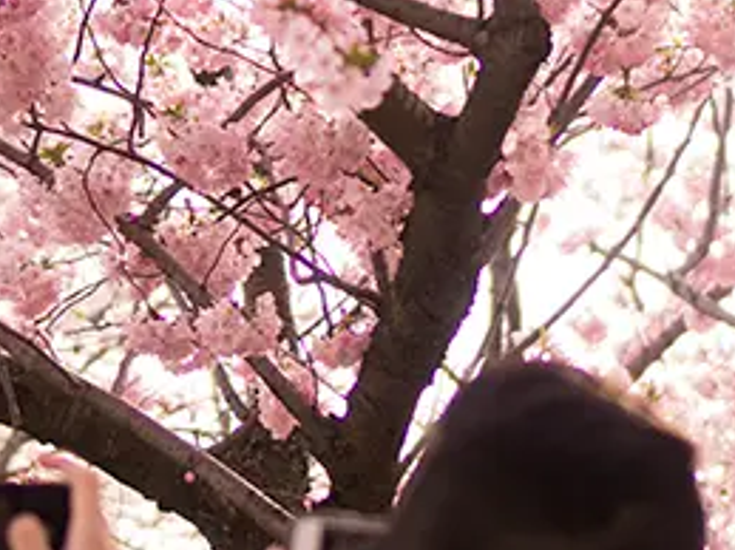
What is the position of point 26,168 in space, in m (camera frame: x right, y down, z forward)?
(-0.76, -0.24, 4.54)

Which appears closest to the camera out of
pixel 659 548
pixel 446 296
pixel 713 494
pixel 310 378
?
pixel 659 548

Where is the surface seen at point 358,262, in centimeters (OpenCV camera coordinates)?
(-3, -4, 635)

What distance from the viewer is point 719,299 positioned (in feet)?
28.0

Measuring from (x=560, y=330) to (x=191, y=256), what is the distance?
159 inches

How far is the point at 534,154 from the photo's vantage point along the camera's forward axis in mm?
4187

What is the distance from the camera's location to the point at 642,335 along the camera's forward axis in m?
8.03

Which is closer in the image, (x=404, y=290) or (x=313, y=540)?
(x=313, y=540)

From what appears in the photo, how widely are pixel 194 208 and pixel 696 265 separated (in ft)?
10.3

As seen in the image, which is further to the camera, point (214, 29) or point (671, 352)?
point (671, 352)

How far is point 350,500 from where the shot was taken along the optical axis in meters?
4.68

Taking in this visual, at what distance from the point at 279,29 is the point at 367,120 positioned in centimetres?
103

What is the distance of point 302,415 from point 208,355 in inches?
16.7

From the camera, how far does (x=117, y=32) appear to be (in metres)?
5.32

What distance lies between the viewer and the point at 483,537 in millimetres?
1363

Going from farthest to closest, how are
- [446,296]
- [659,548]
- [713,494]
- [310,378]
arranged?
[713,494] > [310,378] > [446,296] > [659,548]

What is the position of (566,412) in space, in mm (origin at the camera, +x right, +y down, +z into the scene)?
(133, 93, 1387)

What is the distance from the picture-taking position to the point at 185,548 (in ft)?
33.2

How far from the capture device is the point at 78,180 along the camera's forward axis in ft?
15.2

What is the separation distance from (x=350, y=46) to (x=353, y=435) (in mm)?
1666

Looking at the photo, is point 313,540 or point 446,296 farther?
point 446,296

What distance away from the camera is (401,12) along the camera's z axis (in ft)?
13.1

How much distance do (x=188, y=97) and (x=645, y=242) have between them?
4429 millimetres
